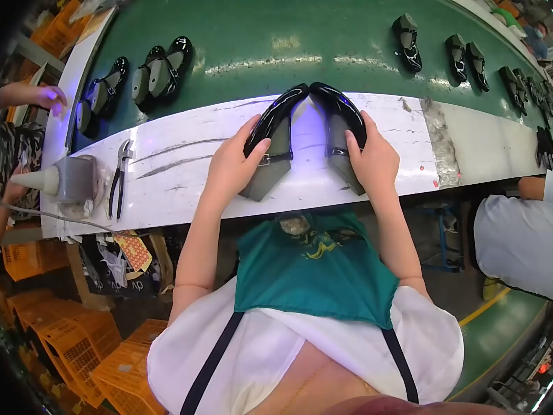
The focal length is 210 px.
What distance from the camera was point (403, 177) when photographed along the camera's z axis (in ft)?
1.311

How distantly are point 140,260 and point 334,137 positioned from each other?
0.619 meters

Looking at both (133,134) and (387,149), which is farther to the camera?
(133,134)

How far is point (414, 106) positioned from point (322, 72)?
0.834 feet

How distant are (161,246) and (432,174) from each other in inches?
33.24

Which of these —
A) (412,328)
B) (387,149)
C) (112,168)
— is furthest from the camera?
(112,168)

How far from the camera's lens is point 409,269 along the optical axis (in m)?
0.336

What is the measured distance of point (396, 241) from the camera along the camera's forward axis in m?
0.331

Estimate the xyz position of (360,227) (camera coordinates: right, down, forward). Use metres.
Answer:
(0.254, 0.063, 0.610)

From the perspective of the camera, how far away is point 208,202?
31.8 cm

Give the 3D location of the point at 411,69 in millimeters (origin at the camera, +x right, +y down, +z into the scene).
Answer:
(417, -441, 460)

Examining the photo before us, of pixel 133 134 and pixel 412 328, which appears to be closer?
pixel 412 328

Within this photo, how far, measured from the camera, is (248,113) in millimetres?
409

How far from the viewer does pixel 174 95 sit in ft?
1.481

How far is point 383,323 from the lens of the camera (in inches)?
8.18

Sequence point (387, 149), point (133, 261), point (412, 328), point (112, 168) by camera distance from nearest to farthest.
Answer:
point (412, 328)
point (387, 149)
point (112, 168)
point (133, 261)

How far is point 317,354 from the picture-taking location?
7.25 inches

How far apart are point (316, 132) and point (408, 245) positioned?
29.1 centimetres

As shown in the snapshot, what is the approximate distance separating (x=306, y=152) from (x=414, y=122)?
0.288 m

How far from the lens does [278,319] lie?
227mm

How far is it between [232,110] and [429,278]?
3.963ft

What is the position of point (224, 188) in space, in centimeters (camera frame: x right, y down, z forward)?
(-7.9, -2.9, 31.6)
